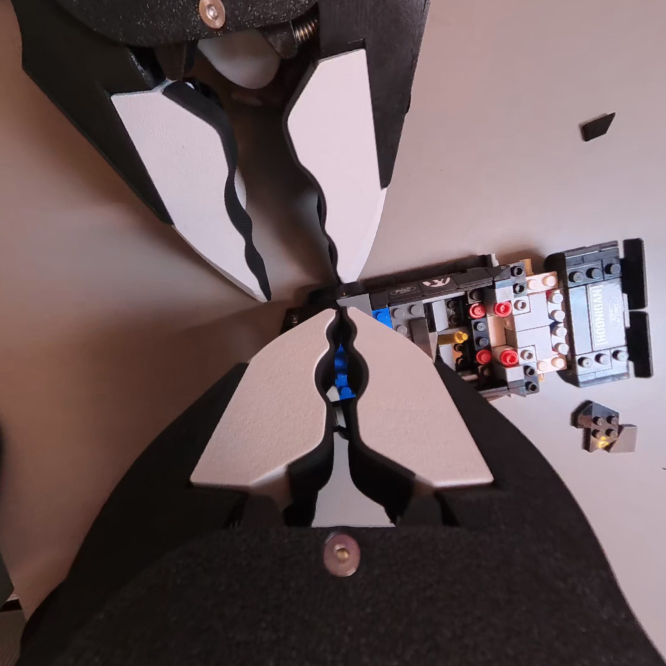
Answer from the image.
the spot at (x=73, y=2) distance to camera ... 0.07 m.
the spot at (x=433, y=160) distance to camera ... 0.16 m.
the spot at (x=262, y=136) distance to camera ... 0.16 m.
the spot at (x=259, y=481) distance to camera ... 0.06 m.
